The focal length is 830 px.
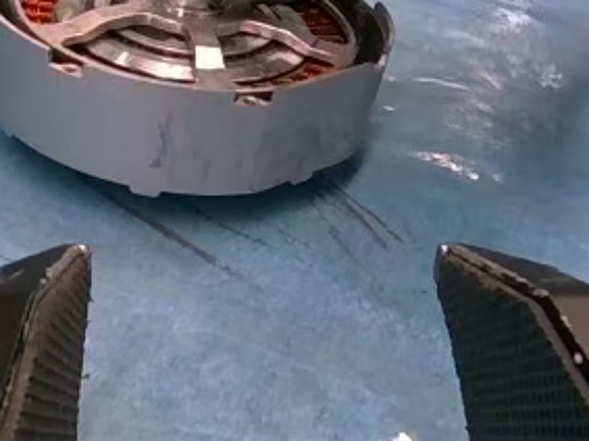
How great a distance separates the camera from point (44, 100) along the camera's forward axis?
156 millimetres

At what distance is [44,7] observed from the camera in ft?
0.590

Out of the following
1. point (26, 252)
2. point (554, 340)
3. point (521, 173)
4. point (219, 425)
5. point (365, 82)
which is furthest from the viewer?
point (521, 173)

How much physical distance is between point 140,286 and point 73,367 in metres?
0.053

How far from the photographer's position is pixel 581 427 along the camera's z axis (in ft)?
0.240

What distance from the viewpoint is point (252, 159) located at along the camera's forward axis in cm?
16.2

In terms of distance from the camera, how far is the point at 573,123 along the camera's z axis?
24.4 centimetres

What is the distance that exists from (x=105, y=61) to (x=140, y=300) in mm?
53

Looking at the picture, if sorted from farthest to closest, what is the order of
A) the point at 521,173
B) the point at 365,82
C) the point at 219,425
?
1. the point at 521,173
2. the point at 365,82
3. the point at 219,425

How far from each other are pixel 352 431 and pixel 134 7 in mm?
103

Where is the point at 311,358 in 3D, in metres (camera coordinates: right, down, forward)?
(0.003, 0.024, 0.143)

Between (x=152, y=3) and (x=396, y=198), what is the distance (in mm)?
71

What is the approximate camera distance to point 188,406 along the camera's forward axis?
128 millimetres

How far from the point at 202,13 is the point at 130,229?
52 mm

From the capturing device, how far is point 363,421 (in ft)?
0.439

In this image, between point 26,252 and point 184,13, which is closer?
point 26,252

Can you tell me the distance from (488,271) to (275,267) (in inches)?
2.76

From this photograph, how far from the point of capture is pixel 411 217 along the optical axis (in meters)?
0.187

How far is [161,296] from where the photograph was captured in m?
0.148

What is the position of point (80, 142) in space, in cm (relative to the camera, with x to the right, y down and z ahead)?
(-4.2, -1.5, 15.7)

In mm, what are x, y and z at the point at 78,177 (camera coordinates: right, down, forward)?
(-47, -9, 174)

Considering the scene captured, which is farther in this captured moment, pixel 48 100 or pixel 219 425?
pixel 48 100

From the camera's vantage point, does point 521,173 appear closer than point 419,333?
No
